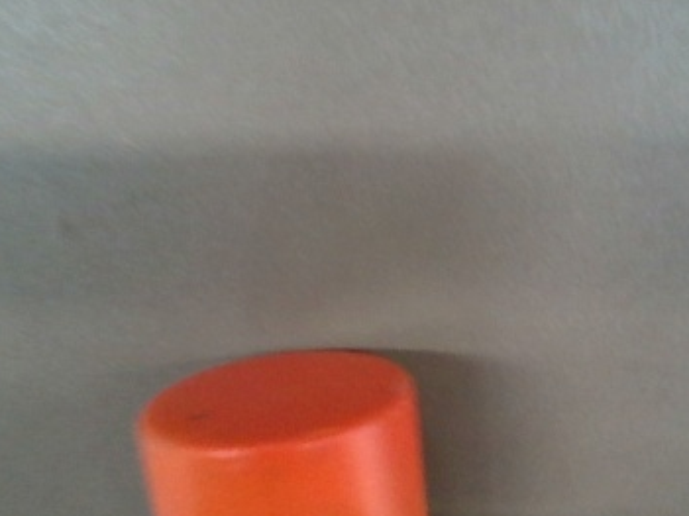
Pixel <426, 422> sits fifteen centimetres from the camera.
The distance between the camera and pixel <8, 59> comes out to fourteen centimetres.
The camera sees pixel <248, 475> at a depth of eleven centimetres.
In camera coordinates, pixel <419, 91> has a depth of fourteen centimetres.
